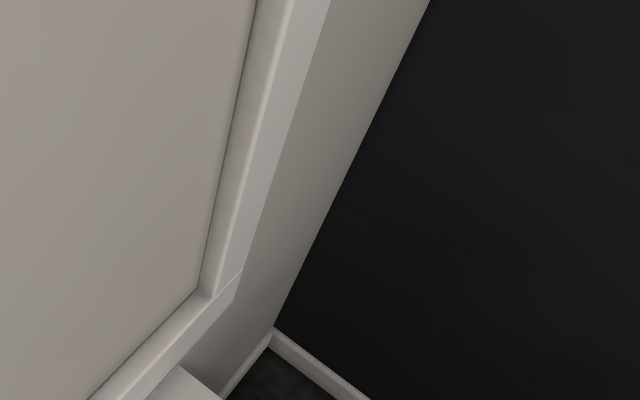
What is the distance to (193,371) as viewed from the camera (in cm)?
92.4

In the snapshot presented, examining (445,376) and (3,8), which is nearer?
(3,8)

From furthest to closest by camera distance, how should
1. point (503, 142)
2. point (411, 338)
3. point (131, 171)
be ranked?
1. point (411, 338)
2. point (503, 142)
3. point (131, 171)

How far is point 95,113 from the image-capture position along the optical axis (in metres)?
0.268

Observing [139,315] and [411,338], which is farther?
[411,338]

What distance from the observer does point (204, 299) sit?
0.610m

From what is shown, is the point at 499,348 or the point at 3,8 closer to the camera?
the point at 3,8

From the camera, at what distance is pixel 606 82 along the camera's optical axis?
71.5cm

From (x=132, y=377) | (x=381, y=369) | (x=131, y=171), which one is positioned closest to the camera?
(x=131, y=171)

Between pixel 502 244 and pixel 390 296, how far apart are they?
0.332m

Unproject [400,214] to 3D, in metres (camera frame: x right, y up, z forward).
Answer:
(0.153, -0.028, 1.055)

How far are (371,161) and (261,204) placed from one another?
1.646 ft

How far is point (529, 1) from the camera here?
0.707m

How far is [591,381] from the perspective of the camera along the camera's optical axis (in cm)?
104.6

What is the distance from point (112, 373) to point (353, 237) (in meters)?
0.692

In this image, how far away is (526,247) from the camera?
0.942m

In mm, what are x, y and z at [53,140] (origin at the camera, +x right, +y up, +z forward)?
(-121, 27, 253)

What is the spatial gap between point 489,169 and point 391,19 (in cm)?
34.2

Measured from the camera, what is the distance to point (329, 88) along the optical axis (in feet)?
1.973

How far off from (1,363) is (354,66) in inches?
17.95

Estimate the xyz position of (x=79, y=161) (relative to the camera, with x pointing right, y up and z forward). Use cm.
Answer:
(-12.2, 1.9, 28.0)

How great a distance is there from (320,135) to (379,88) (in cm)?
19.4

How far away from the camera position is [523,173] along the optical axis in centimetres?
86.0
